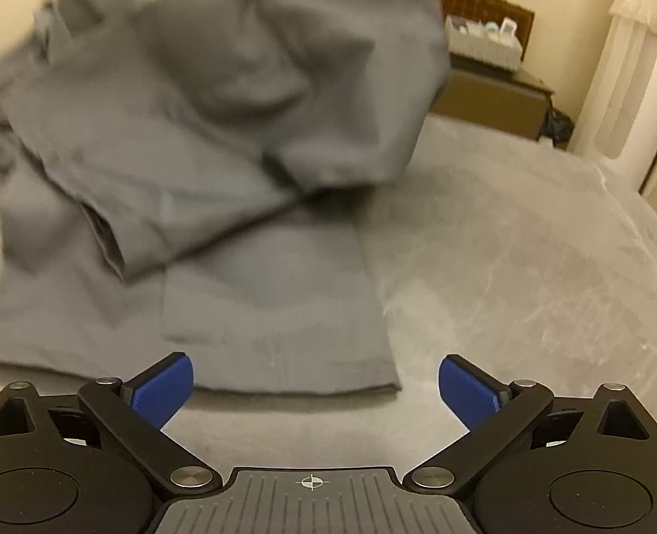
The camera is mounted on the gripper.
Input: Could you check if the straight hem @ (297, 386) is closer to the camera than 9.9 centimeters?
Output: No
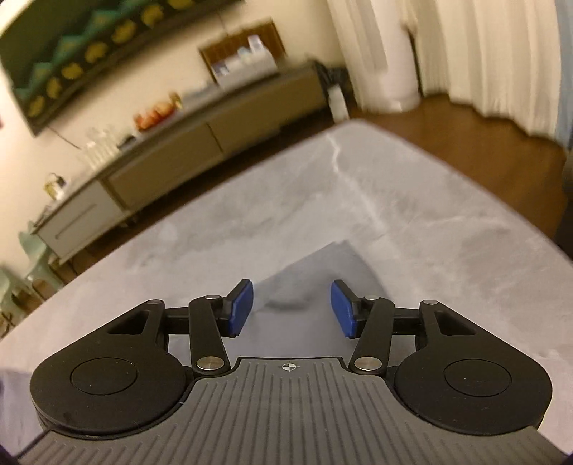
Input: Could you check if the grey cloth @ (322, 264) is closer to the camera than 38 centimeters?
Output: Yes
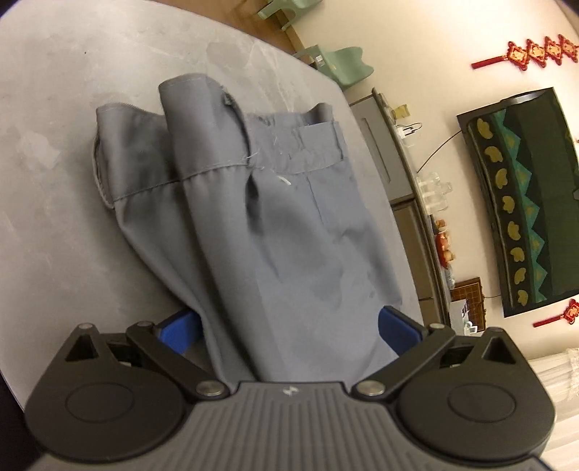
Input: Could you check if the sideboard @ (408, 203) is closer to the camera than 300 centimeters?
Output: Yes
